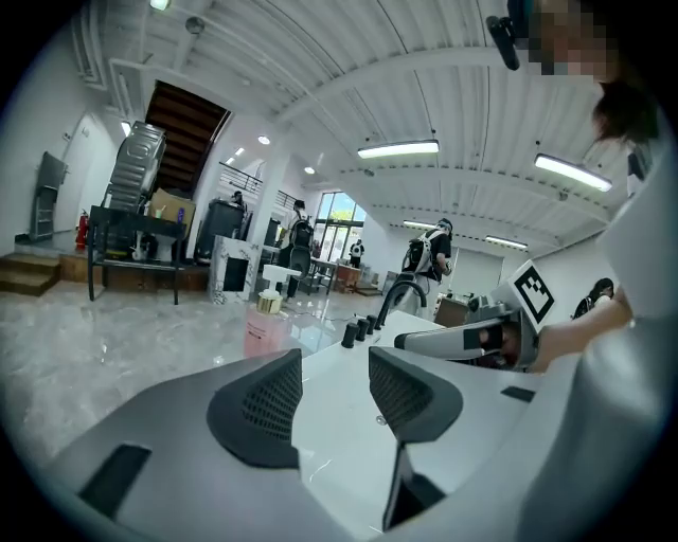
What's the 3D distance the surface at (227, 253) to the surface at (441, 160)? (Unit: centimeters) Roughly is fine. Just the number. 327
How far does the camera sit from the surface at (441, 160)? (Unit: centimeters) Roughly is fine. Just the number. 194
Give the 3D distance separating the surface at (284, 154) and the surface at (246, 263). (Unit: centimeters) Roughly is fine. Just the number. 185
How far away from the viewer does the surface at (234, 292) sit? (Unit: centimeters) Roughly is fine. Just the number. 177
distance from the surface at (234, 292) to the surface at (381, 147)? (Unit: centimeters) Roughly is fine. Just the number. 269
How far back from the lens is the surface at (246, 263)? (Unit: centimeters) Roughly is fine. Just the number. 182
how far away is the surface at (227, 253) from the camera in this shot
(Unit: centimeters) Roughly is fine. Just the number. 159
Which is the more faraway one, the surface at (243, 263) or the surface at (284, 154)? surface at (284, 154)
